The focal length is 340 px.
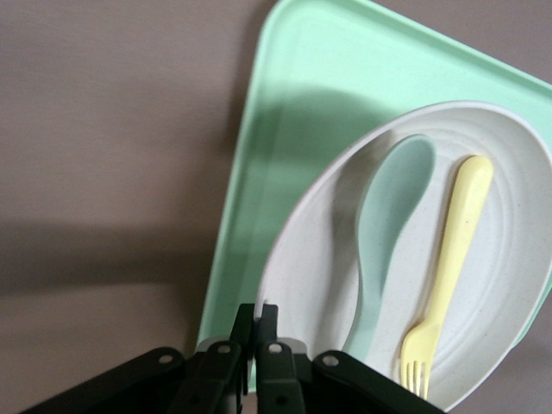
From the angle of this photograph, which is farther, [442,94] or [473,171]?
[442,94]

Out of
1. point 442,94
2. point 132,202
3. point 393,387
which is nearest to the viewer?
point 393,387

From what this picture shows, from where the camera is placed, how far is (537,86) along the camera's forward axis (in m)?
0.250

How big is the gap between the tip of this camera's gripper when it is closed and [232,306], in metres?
0.059

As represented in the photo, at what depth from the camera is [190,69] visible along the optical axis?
0.165m

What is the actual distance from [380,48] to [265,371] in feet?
0.613

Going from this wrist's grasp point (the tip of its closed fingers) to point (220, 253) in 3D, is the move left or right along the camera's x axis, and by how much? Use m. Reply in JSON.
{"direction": "left", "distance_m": 0.024}

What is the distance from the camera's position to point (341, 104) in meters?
0.202

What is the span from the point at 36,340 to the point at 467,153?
259 millimetres

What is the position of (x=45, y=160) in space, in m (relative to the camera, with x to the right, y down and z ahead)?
(-0.110, -0.024, 0.156)

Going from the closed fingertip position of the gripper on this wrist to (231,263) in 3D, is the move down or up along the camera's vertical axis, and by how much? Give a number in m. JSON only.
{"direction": "up", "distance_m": 0.029}

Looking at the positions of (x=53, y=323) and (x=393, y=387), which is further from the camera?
(x=53, y=323)

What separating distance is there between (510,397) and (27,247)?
54.5 cm

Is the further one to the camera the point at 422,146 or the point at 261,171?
the point at 261,171

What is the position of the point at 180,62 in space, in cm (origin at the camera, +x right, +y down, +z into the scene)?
(-4.8, -7.3, 16.3)

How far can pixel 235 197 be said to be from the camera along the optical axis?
19.3 centimetres

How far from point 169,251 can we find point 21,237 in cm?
7.2

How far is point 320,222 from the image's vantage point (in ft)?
0.533

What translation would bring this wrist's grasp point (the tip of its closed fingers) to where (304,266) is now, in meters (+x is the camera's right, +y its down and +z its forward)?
(0.023, -0.034, 0.003)

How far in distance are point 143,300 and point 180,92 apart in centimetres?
12.2

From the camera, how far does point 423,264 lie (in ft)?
0.662

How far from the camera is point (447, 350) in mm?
229

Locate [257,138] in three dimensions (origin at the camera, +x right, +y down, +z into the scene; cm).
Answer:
(-1.2, -4.1, 18.9)

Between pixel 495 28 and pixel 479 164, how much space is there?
11.7 cm

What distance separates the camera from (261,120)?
0.612 feet

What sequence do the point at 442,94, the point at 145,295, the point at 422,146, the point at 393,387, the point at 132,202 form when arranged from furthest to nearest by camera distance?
the point at 442,94 > the point at 145,295 > the point at 132,202 > the point at 422,146 > the point at 393,387

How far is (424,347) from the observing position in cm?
21.2
